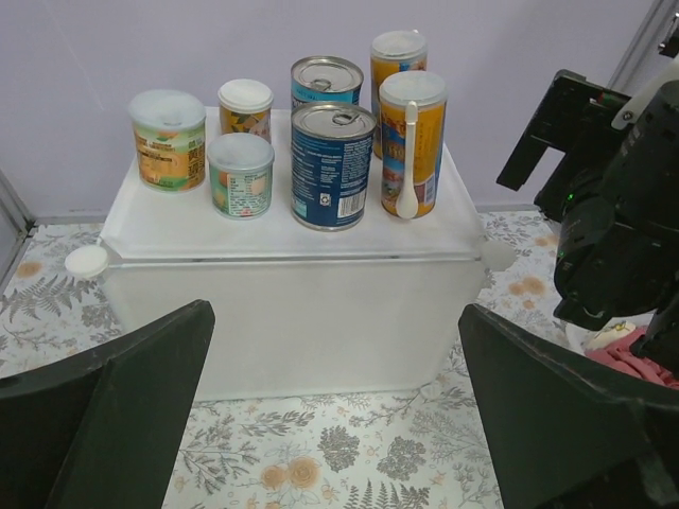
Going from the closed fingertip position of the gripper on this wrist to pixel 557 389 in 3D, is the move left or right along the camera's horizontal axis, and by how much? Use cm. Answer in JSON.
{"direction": "right", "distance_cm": 4.8}

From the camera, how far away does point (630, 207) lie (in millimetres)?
196

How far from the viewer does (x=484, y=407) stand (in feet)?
0.413

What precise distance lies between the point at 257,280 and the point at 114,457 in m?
0.335

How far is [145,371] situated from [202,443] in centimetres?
54.3

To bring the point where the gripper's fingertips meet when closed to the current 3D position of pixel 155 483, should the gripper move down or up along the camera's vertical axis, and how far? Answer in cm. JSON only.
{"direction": "down", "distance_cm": 4.0}

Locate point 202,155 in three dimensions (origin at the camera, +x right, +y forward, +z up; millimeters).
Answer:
(-158, 464, 118)

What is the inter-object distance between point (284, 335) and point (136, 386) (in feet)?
1.337

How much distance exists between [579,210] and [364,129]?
21.9cm

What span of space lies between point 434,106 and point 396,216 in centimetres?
13.5

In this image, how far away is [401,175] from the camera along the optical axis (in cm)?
43.0

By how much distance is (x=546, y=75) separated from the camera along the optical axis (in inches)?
30.58

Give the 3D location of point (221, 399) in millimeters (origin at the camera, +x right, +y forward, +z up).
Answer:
(-179, 609, -206)

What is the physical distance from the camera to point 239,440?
0.579 metres

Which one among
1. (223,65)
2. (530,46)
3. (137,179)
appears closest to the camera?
(137,179)

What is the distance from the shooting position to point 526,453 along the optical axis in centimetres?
9.7

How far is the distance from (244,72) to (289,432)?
0.584m

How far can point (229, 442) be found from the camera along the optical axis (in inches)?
22.66

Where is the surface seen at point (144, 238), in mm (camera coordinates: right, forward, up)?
(-196, 409, 22)

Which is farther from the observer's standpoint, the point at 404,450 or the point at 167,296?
the point at 404,450

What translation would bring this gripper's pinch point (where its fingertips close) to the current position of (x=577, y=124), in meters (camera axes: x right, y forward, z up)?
(0.168, 0.136, 0.113)

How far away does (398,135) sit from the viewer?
1.313 ft

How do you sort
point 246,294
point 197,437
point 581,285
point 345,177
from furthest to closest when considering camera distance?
point 197,437
point 246,294
point 345,177
point 581,285

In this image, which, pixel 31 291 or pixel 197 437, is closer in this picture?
pixel 197 437

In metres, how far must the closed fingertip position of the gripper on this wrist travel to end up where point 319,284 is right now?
0.285

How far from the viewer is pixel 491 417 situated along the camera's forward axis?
0.393 feet

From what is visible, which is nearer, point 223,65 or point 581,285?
point 581,285
